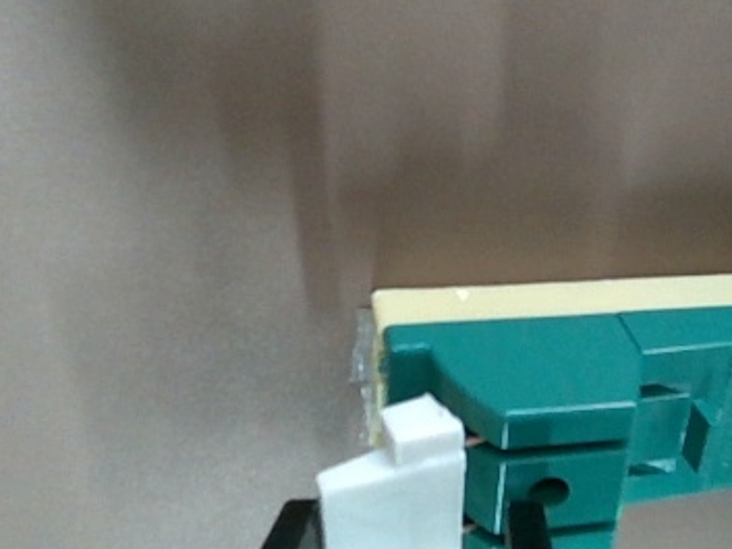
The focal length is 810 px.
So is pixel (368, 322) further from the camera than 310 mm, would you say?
No

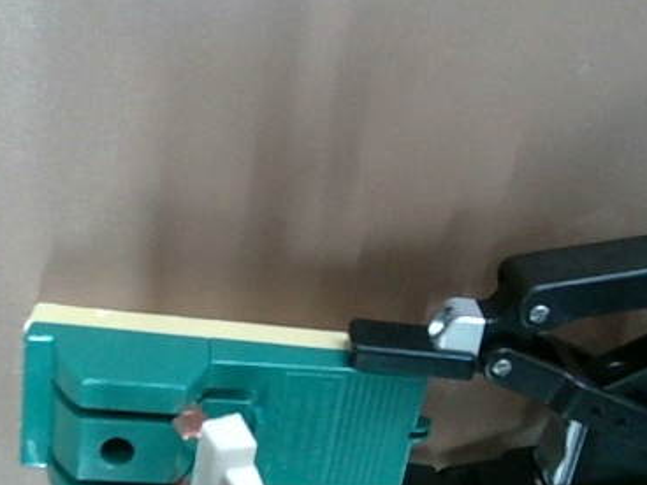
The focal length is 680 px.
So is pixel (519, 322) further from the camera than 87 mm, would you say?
Yes

